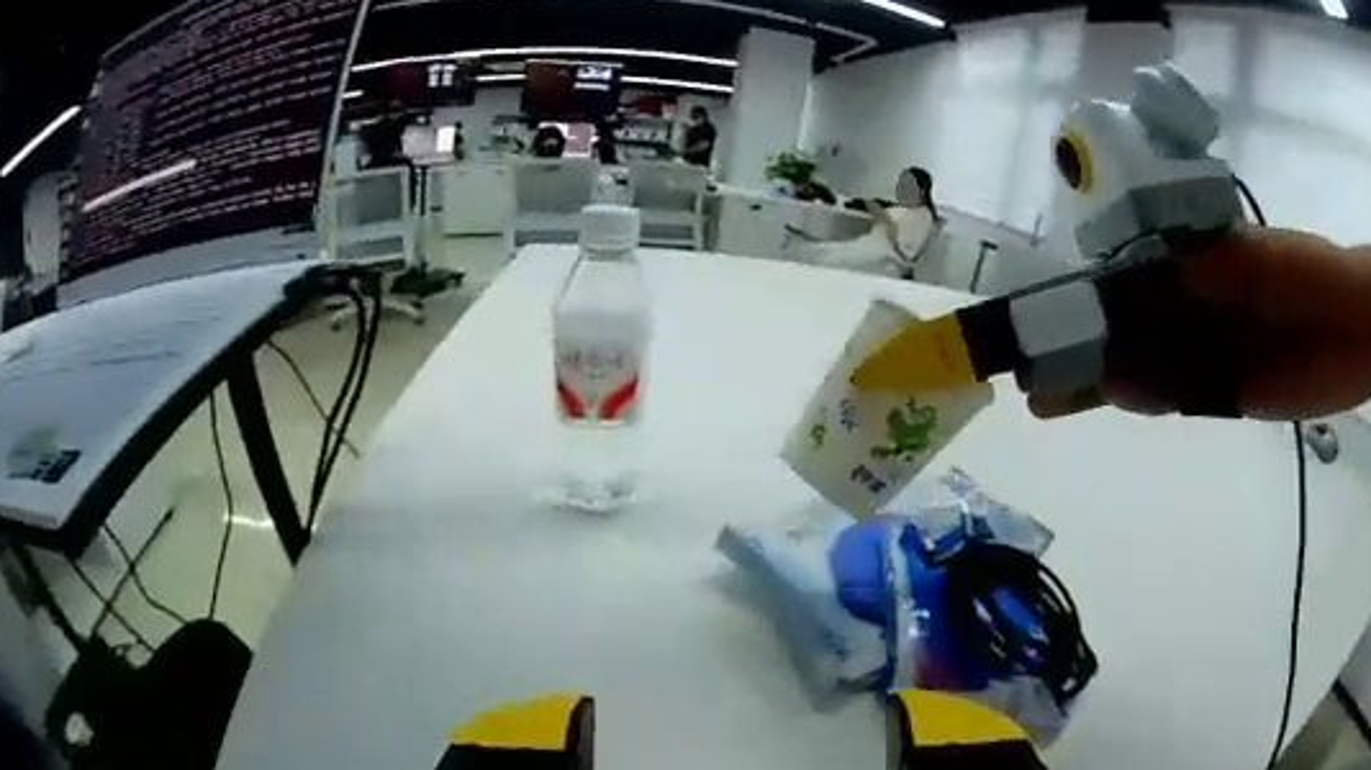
[request] Quick one: is the bottle near column 599, row 324 under 100 millimetres wide? Write 1 for yes and 0 for no.
[reply] 1
[request] Give me the depth of the bottle near column 599, row 324. Give it in mm.
[reply] 268
[request] Which is farther away in this picture, the paper cup or the large monitor near column 558, row 91?
[reply] large monitor
